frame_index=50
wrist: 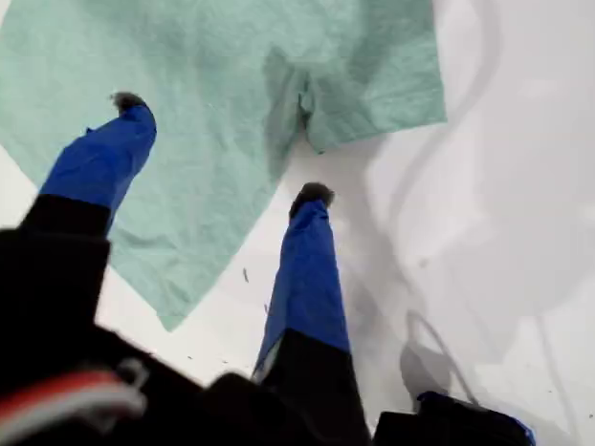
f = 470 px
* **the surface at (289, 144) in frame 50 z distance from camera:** 0.322 metres
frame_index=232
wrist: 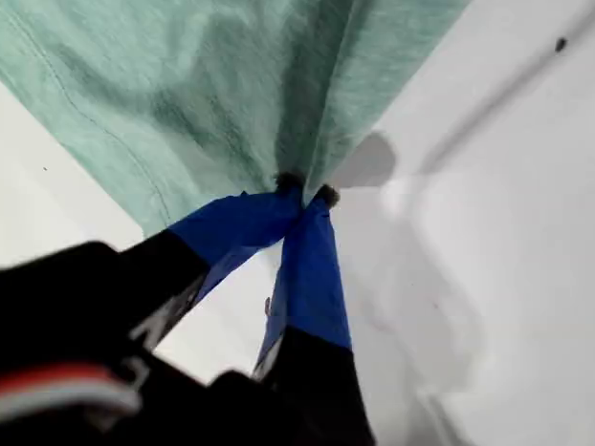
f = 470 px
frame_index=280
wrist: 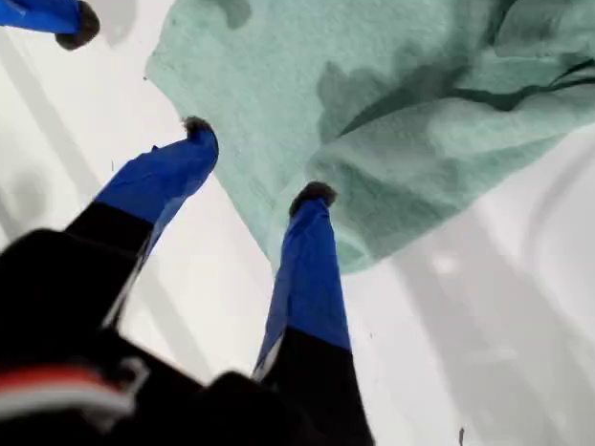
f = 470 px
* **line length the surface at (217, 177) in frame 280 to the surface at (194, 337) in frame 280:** 0.136 metres
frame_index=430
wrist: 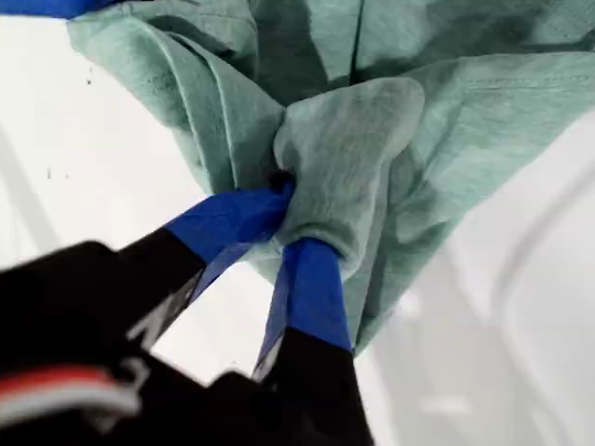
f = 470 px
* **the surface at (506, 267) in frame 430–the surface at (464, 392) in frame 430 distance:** 0.066 metres
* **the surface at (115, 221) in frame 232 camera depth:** 0.218 metres
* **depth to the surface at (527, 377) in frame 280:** 0.239 metres
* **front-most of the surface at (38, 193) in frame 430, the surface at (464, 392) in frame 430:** the surface at (464, 392) in frame 430
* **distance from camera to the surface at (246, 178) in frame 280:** 0.305 metres
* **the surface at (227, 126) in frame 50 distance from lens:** 0.337 metres
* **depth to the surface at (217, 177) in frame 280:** 0.318 metres
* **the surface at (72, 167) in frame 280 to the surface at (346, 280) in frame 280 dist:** 0.268 metres
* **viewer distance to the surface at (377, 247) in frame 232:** 0.176 metres
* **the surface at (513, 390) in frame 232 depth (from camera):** 0.195 metres
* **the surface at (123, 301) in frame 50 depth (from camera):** 0.412 metres
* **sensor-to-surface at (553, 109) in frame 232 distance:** 0.128 metres
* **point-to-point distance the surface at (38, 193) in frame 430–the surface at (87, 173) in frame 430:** 0.062 metres
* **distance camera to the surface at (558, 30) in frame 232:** 0.117 metres
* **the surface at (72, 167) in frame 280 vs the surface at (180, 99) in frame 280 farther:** the surface at (72, 167) in frame 280
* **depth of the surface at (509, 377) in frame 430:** 0.214 metres
